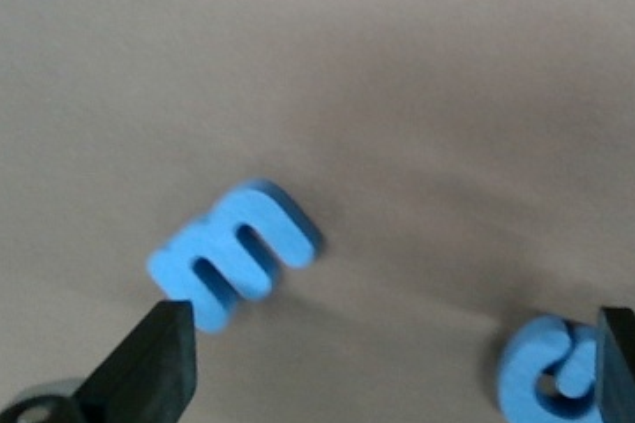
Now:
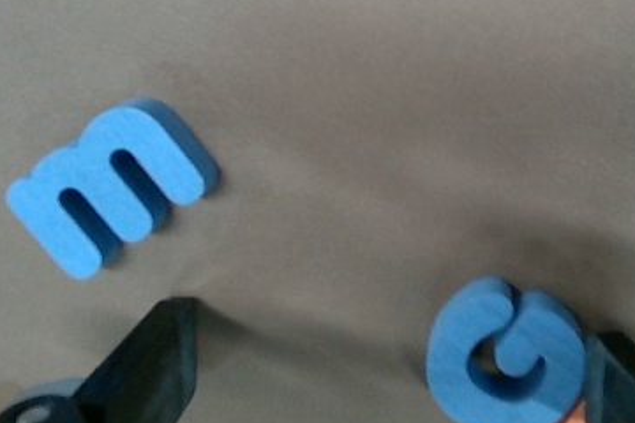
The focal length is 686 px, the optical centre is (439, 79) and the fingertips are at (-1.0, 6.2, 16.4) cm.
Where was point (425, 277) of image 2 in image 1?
[494, 316]
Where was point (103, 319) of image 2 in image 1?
[230, 366]
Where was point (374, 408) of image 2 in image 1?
out of view
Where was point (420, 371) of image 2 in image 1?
[495, 399]
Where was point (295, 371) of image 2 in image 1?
[389, 406]
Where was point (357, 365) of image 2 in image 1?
[438, 397]
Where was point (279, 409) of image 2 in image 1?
out of view
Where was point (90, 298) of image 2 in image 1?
[219, 349]
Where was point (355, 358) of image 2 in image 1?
[437, 391]
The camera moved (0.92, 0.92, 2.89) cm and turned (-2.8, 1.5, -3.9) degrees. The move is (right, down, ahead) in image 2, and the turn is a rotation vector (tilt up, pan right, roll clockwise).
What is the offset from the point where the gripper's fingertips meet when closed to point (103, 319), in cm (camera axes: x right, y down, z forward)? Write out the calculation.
Same point in image 1: (230, 366)
Lens distortion: small
Without the rotation = (230, 366) rotated by (2.8, -1.5, 3.9) degrees = (196, 314)
Parallax in x = 196 - 103 = 93 px
Pixels from centre = 196 - 439 = -243 px
Depth = (focal length * move right - pixels from centre * move ahead) / parallax = (686 * 0.92 - (-243) * 2.89) / 93 = (631.12 - (-702.27)) / 93 = 1333.39 / 93 = 14.3 cm
Right of the camera = (x - centre x) * depth / focal length = (103 - 439) * 14.3 / 686 = -7.0 cm
Down from the camera = (y - centre y) * depth / focal length = (319 - 79) * 14.3 / 686 = 5.0 cm
From the fingertips = (right, down, depth) - fingertips = (-7.0, 5.0, 14.3) - (-1.0, 6.2, 16.4) = (-6.0, -1.2, -2.1) cm
Would the fingertips close on that exact spot? no
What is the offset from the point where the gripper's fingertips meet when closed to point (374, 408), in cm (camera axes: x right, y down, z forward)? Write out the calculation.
Same point in image 1: out of view, so can't triangulate
Depth by eye ~ 14.8 cm
Right of the camera = (x - centre x) * depth / focal length = (374 - 439) * 14.8 / 686 = -1.4 cm
Down from the camera = (y - centre y) * depth / focal length = (408 - 79) * 14.8 / 686 = 7.1 cm
From the fingertips = (right, down, depth) - fingertips = (-1.4, 7.1, 14.8) - (-1.0, 6.2, 16.4) = (-0.4, 0.9, -1.6) cm
Would the fingertips close on that exact spot? yes
